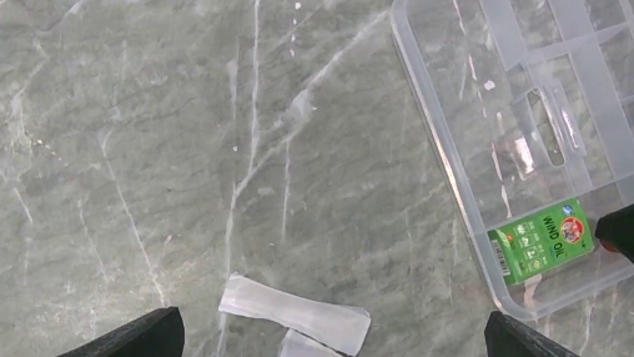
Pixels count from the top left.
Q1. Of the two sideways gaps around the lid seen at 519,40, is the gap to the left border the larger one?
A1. yes

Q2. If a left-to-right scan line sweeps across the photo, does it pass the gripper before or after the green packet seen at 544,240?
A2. before

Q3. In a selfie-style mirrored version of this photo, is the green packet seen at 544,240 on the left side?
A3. yes

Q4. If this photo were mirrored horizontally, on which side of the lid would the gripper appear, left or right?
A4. right

